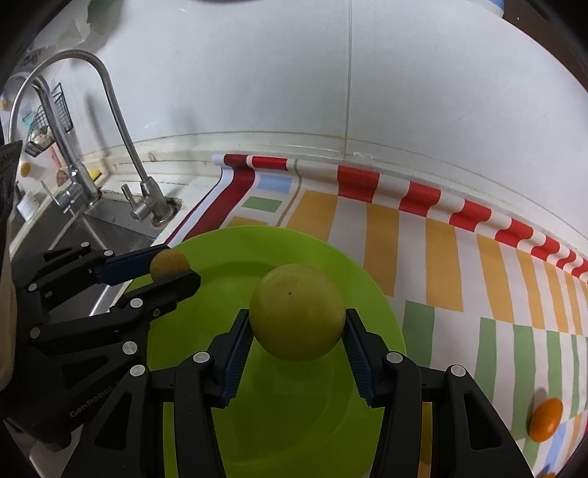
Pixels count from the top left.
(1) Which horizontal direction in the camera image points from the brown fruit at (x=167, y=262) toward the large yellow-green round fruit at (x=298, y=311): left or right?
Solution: right
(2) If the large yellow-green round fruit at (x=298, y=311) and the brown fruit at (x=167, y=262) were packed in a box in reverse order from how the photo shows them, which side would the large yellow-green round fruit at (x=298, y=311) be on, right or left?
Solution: left
